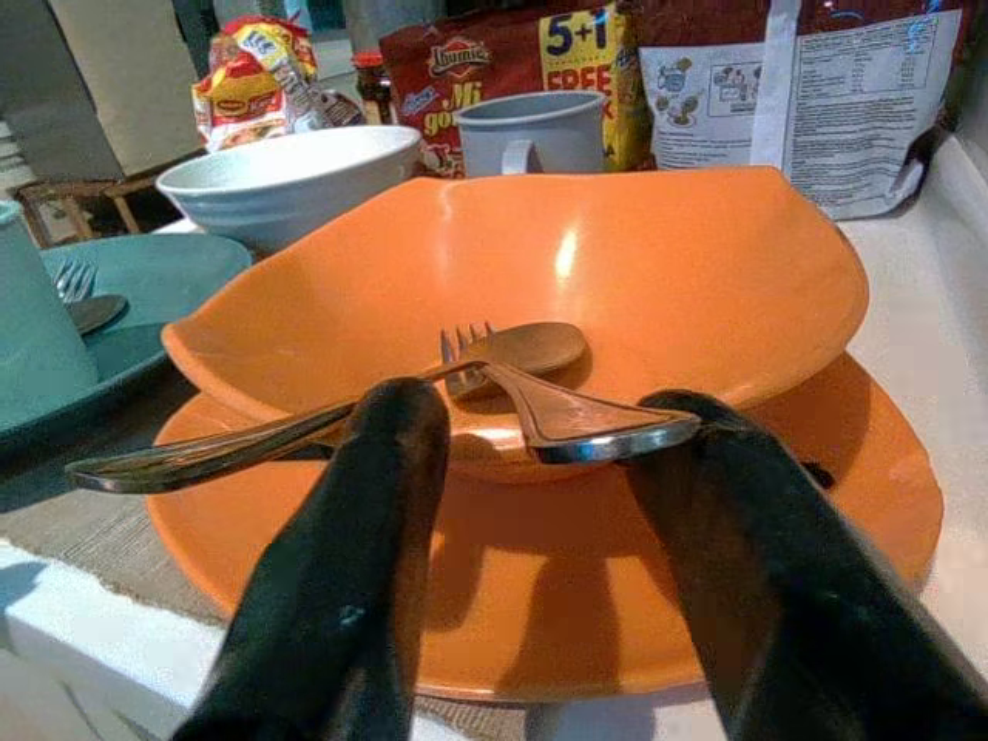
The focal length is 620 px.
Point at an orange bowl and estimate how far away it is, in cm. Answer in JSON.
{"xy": [707, 281], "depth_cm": 20.2}
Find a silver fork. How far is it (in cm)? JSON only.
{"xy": [77, 277], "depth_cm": 35.5}
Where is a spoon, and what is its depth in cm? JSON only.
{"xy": [541, 348], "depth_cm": 21.8}
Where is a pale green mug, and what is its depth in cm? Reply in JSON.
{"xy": [47, 363], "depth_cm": 23.8}
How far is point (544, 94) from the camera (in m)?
0.356
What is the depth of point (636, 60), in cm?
36.8
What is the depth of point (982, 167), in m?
0.270
